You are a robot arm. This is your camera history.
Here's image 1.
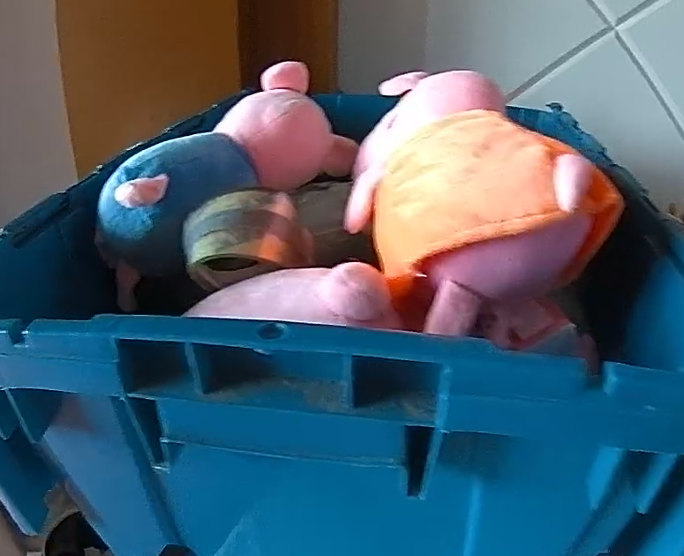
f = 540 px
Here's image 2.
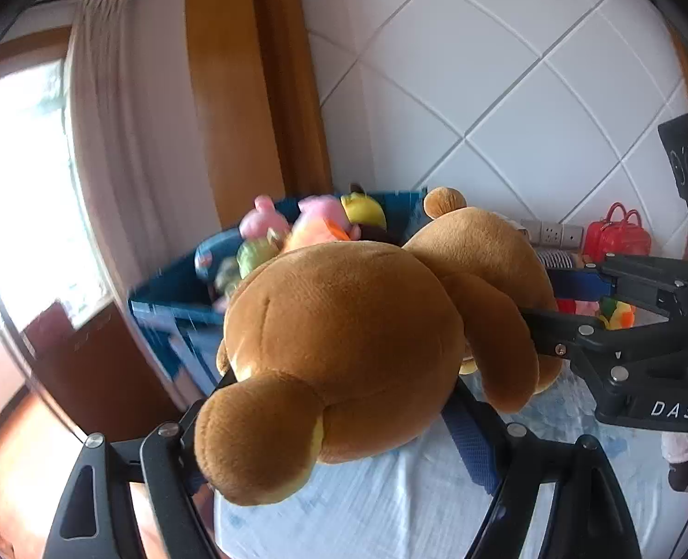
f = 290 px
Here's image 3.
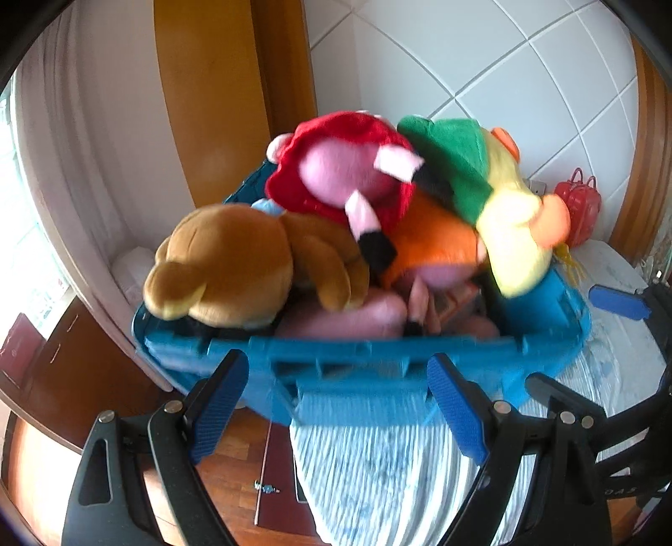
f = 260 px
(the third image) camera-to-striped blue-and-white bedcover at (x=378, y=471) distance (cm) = 32.5
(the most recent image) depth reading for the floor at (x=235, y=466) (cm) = 93.1
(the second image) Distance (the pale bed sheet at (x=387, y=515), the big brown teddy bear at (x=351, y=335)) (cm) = 38.9
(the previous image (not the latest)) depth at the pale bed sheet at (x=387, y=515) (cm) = 29.9
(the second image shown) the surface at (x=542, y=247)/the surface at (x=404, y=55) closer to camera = surface at (x=404, y=55)
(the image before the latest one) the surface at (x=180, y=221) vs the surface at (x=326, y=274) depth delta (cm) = 113.3
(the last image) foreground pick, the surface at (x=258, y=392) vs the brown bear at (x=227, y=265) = brown bear at (x=227, y=265)
